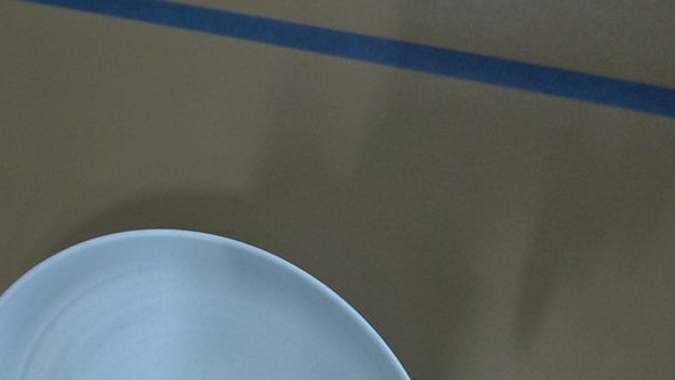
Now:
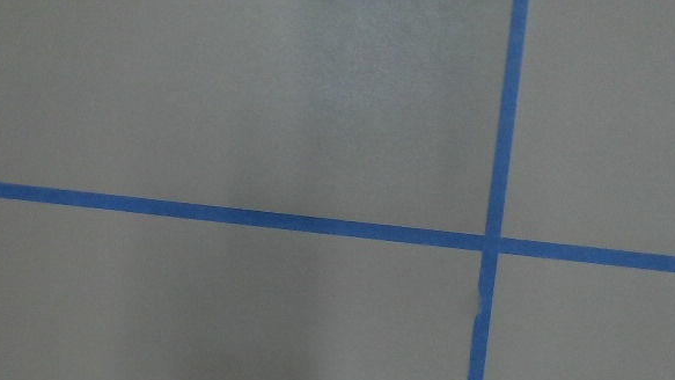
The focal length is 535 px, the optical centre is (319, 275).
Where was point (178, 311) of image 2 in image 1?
[305, 197]
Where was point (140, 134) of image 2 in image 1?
out of view
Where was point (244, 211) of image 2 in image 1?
[425, 45]
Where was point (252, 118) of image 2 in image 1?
out of view
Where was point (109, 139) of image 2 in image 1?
out of view
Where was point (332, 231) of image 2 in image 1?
[570, 88]
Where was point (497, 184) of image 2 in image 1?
out of view
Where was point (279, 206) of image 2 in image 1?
[484, 40]
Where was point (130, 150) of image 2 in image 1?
out of view
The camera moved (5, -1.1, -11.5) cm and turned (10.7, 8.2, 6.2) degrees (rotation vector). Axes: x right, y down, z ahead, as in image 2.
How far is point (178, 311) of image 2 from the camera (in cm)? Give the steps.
In image 1: (305, 197)
Lens distortion: small
Corrected for the turn = (305, 197) rotated by (-10.7, -8.2, -6.2) degrees = (225, 303)
Shift in x = 225 − 178 = 47 px
Pixels from centre = 225 − 319 = -94 px
Depth = (focal length × move right − pixels from centre × move ahead) ÷ shift = (535 × 5 − (-94) × (-11.5)) ÷ 47 = (2675 − 1081) ÷ 47 = 1594 ÷ 47 = 33.9 cm
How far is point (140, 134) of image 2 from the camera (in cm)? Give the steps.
In image 1: out of view, so can't triangulate
Estimated depth ≈ 34.5 cm
